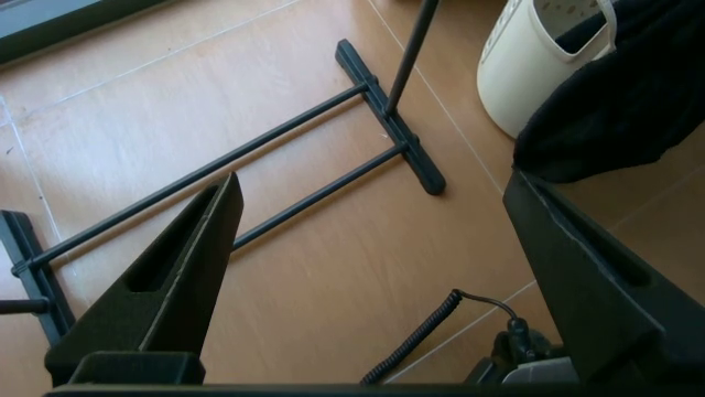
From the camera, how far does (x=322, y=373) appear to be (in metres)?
0.682

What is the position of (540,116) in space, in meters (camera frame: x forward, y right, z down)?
(0.600, 0.319, -0.141)

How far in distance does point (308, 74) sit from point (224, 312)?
54.9 cm

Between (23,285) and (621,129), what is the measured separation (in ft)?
3.448

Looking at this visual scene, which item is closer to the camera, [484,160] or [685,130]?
[685,130]

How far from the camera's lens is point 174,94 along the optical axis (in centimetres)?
79.5

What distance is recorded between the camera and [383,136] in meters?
0.808

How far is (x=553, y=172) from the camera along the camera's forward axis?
2.190ft

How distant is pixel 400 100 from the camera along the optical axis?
2.728 feet

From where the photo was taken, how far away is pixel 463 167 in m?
0.803

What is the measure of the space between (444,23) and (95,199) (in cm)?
89.5

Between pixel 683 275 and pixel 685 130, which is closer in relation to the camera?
pixel 685 130

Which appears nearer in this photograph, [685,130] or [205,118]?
[685,130]

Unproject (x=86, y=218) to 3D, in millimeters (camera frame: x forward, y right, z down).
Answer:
(719, -535, 38)

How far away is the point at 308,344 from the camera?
693mm

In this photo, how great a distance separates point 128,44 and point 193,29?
0.489 ft

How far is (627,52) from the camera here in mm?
465

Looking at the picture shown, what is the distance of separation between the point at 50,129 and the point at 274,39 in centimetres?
52.4

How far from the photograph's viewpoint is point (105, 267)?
0.702m

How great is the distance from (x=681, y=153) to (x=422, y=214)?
0.656 m

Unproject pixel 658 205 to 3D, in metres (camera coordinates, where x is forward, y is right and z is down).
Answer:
(0.812, 0.703, 0.013)
